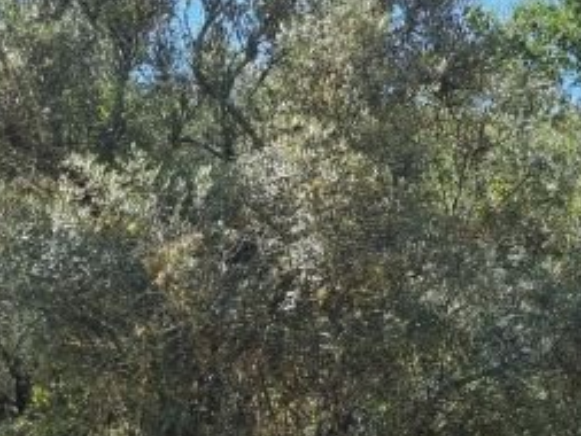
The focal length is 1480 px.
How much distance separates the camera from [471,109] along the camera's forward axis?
37.4 ft

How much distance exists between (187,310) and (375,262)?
3.81 feet

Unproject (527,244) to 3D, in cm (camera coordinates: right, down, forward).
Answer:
(174, 19, 1079)

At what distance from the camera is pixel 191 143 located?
11.8m

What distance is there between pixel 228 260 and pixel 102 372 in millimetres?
1028

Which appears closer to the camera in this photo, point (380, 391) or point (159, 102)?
point (380, 391)

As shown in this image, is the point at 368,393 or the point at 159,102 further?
the point at 159,102

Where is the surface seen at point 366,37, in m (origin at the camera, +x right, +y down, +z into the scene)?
(0.53, -1.24, 10.22)

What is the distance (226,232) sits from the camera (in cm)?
914

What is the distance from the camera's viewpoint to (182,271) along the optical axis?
8716 mm

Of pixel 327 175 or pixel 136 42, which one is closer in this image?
pixel 327 175

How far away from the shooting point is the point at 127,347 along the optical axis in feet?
29.3

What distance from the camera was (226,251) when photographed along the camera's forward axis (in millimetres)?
9169

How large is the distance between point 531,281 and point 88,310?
9.55ft

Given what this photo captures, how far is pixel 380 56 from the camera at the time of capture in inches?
410

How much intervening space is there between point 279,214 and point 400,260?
0.80 meters

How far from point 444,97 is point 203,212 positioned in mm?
2666

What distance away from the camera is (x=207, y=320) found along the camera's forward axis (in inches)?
349

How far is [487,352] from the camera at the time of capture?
30.6 feet

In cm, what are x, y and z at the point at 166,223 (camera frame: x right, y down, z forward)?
(-75, 4, 918)

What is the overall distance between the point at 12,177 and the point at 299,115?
2.33 meters
